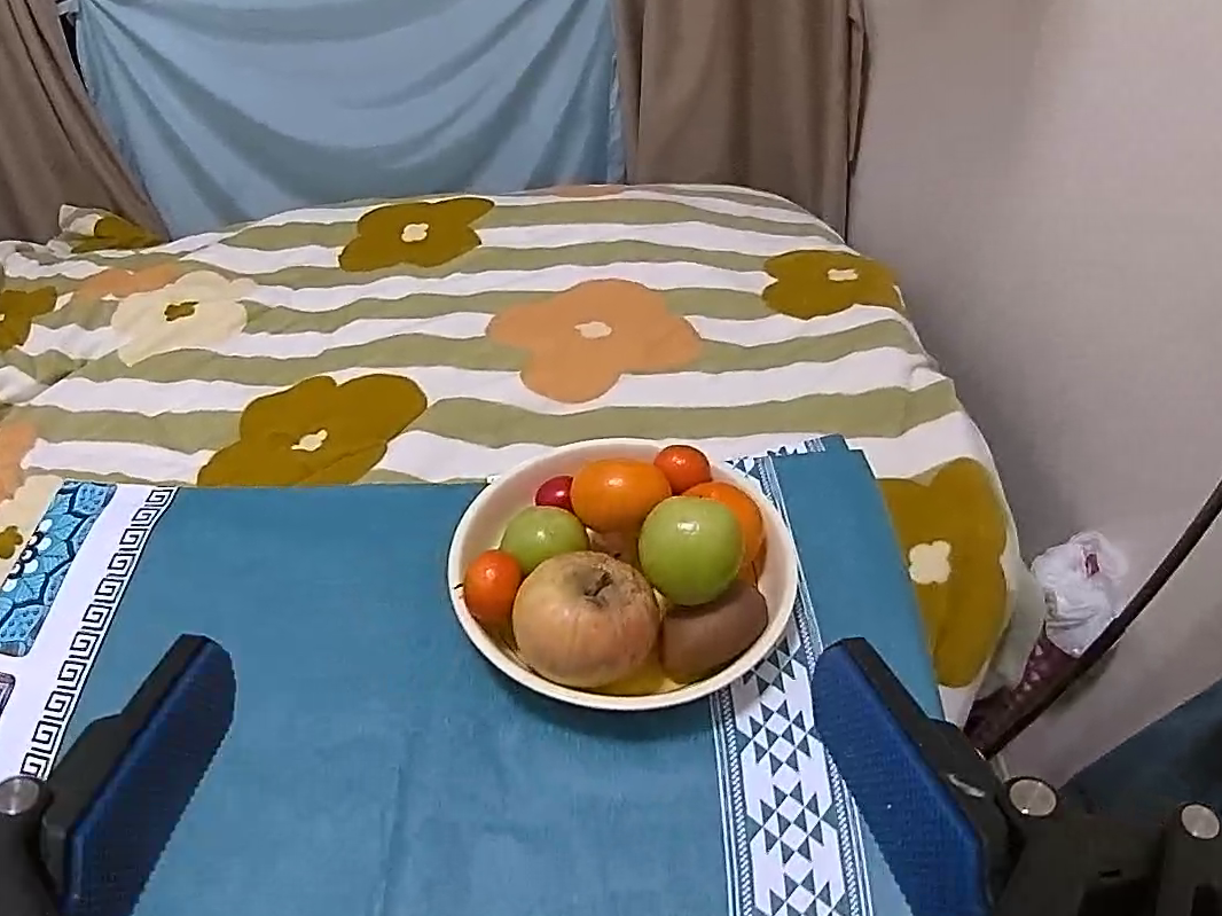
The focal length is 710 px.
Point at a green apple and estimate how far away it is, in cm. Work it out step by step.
Position in the image: (690, 547)
Edges: (691, 496), (691, 605)
Size in the image = 605 - 496 = 109 px
True size: about 5.5 cm
Depth = focal length * true size / size in the image = 710 * 5.5 / 109 = 35.8 cm
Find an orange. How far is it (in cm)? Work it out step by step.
Position in the image: (615, 495)
Edges: (572, 495), (671, 495)
Size in the image = 671 - 572 = 99 px
True size: about 5.6 cm
Depth = focal length * true size / size in the image = 710 * 5.6 / 99 = 40.2 cm
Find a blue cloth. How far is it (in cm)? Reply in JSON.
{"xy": [443, 61], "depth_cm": 144.0}
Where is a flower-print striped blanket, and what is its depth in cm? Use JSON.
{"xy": [436, 341], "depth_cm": 98.5}
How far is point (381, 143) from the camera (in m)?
1.561
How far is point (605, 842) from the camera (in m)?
0.303
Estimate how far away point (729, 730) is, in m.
0.343
